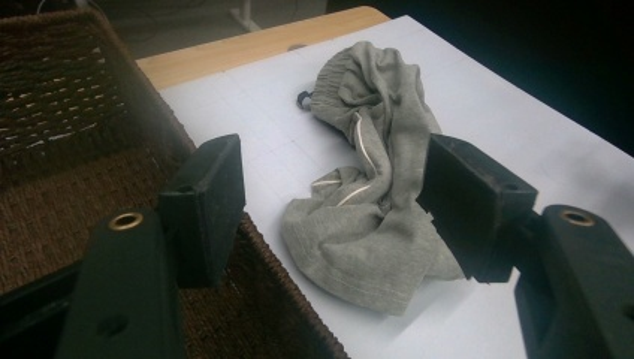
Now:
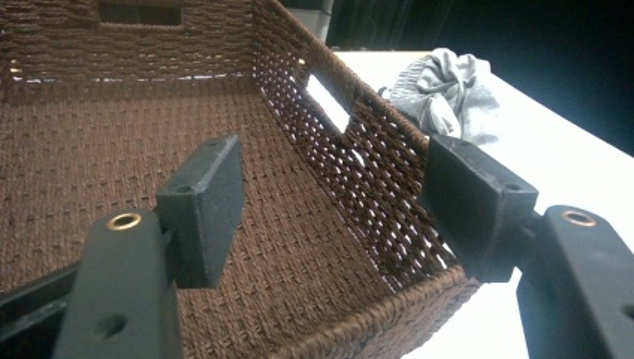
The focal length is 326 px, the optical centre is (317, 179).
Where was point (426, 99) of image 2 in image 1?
[351, 115]
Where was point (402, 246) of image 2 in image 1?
out of view
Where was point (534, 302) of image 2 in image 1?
on the gripper
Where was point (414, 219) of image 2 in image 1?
out of view
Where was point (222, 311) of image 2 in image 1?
out of view
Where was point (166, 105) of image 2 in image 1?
[10, 199]
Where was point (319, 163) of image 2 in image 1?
hidden
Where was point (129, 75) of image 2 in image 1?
out of view
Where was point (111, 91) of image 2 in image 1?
out of view
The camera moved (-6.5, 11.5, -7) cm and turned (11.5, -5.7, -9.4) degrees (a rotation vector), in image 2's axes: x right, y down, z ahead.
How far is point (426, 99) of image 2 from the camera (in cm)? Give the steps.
Match in image 1: (351, 115)
Lens distortion: small
With the camera's turn undone = (351, 115) rotated by (-11.5, 5.7, 9.4) degrees = (388, 190)
Disparity in y = 190 − 99 = 91 px
Pixels from centre = 190 − 179 = 11 px
Depth = (focal length × move down − pixels from centre × move ahead) ÷ disparity = (326 × 11.5 − 11 × (-7)) ÷ 91 = (3749 − (-77)) ÷ 91 = 3826 ÷ 91 = 42.0 cm
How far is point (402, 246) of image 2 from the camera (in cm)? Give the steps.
Match in image 1: out of view, so can't triangulate
Depth ≈ 23.0 cm
